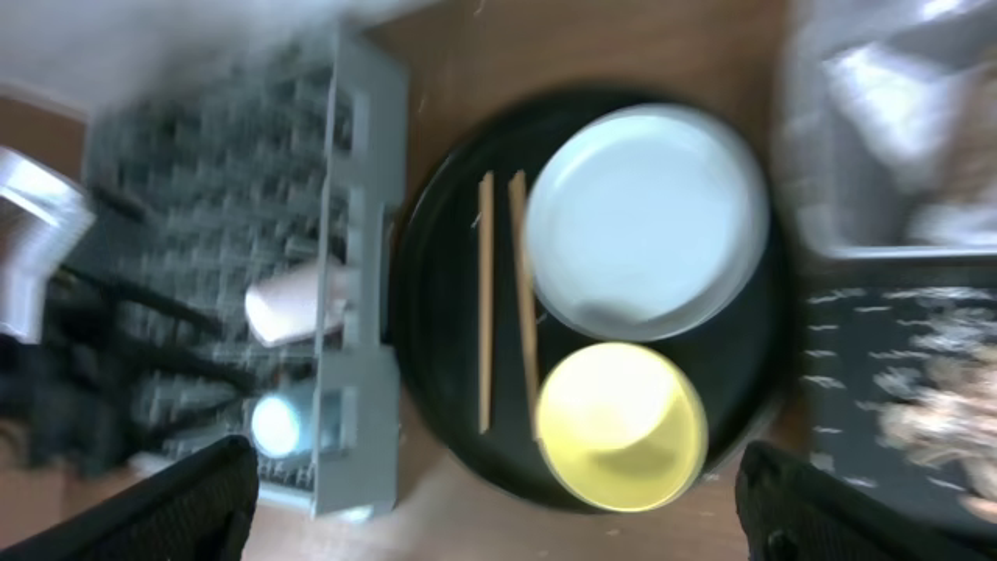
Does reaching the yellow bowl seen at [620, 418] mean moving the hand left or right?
Hmm, right.
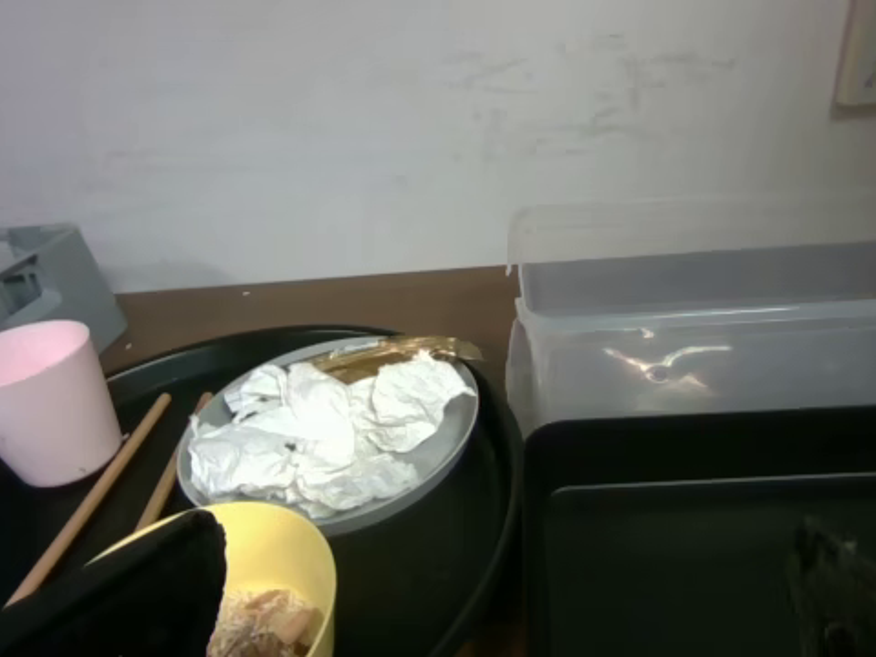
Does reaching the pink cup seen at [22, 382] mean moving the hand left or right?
Hmm, left.
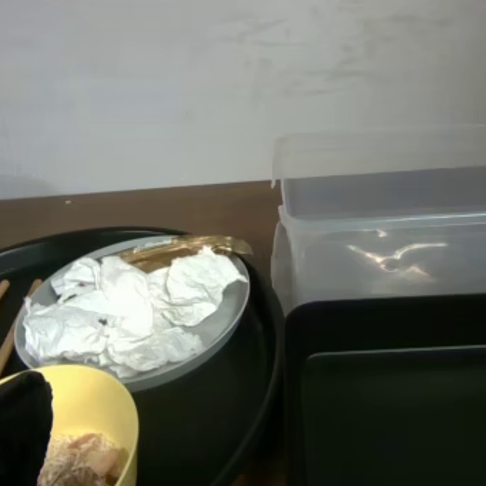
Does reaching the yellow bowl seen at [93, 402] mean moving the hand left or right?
Hmm, left.
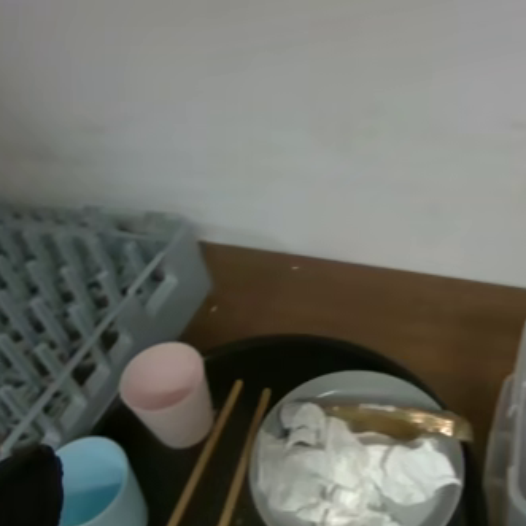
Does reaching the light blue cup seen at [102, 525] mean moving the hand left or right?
Hmm, left.
